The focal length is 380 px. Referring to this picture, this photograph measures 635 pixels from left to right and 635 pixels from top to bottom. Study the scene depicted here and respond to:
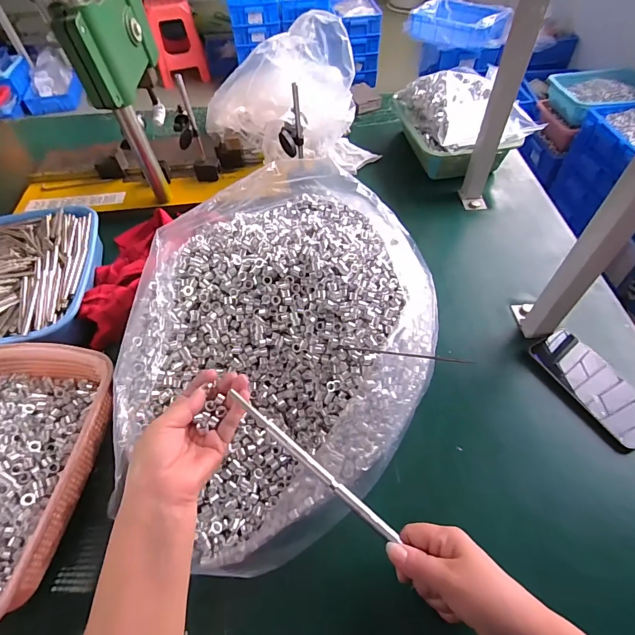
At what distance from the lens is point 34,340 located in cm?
51.0

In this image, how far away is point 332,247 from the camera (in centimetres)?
49.6

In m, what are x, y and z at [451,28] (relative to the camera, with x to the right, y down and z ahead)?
(0.590, -1.277, 1.696)

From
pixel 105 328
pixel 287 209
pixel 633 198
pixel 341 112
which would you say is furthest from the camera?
pixel 341 112

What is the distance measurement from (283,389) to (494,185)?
58.9cm

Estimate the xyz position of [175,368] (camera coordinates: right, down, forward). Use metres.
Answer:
(-0.168, 0.060, 0.455)

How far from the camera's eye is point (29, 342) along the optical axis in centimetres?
50.6

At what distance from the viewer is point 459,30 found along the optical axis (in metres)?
1.691

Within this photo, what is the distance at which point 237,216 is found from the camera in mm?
584

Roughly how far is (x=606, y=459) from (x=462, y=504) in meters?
0.179

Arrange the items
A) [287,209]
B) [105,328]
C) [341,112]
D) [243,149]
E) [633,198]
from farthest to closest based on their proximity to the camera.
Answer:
[243,149] > [341,112] > [287,209] > [105,328] > [633,198]

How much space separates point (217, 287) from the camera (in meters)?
0.483

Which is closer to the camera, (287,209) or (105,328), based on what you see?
(105,328)

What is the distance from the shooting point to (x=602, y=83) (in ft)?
4.417

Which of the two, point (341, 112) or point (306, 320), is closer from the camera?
point (306, 320)

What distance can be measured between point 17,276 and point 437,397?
2.013 ft

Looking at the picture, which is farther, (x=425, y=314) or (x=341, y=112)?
(x=341, y=112)

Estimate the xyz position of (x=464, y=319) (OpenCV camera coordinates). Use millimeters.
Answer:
(211, 3, 553)

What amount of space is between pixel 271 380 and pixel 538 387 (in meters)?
0.347

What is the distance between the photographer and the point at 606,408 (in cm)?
46.6

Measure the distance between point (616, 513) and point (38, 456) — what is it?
64.6cm

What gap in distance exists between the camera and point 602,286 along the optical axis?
578 millimetres

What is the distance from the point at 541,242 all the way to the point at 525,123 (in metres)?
0.218
